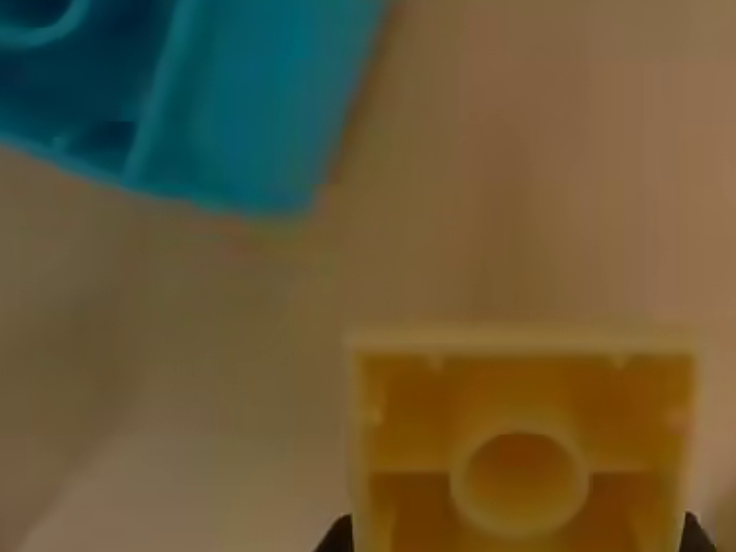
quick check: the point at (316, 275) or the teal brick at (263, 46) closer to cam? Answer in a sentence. Looking at the point at (316, 275) and the teal brick at (263, 46), the camera sits closer to the teal brick at (263, 46).
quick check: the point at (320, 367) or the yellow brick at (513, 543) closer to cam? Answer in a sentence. Looking at the point at (320, 367) and the yellow brick at (513, 543), the camera sits closer to the yellow brick at (513, 543).
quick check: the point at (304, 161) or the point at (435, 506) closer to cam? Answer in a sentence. Looking at the point at (304, 161) and the point at (435, 506), the camera sits closer to the point at (435, 506).
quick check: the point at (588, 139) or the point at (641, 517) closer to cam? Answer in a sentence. Looking at the point at (588, 139) and the point at (641, 517), the camera sits closer to the point at (641, 517).
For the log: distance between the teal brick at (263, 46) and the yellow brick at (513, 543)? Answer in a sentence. Taking depth into account, the teal brick at (263, 46) and the yellow brick at (513, 543) are 5.7 centimetres apart.
